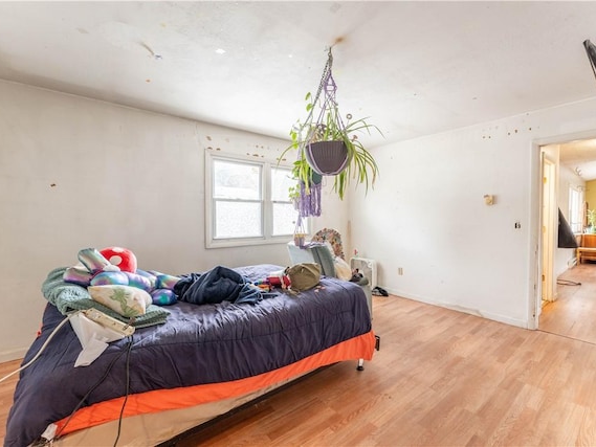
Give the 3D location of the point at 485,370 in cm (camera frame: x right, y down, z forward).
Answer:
(153, 119, 221)

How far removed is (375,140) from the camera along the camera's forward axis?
14.0 ft

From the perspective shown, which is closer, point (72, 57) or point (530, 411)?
point (530, 411)

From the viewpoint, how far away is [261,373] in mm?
1651

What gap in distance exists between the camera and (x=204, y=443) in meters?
1.60

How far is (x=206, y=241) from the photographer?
353cm

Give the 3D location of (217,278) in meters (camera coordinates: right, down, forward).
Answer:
(-0.58, 0.40, 2.07)

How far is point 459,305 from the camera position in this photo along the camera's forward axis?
3559 mm

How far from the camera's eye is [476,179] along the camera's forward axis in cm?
338

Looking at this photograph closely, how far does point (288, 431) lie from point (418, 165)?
360 centimetres

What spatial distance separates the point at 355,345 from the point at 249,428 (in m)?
0.91

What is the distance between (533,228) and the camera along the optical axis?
293 cm

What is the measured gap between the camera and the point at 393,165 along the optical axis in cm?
434

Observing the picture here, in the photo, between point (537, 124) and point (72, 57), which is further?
point (537, 124)

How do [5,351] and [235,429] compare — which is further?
[5,351]

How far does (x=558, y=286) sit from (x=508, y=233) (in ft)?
9.09

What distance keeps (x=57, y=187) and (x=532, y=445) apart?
4.04 m

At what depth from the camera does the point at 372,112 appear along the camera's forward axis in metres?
3.07

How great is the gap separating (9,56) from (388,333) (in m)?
3.92

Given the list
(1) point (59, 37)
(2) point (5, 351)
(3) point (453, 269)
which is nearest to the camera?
(1) point (59, 37)

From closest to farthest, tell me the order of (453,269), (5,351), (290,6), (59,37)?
1. (290,6)
2. (59,37)
3. (5,351)
4. (453,269)

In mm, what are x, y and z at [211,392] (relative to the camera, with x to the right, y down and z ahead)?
(-451, 883, 1501)

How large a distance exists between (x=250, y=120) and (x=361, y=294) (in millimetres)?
2408
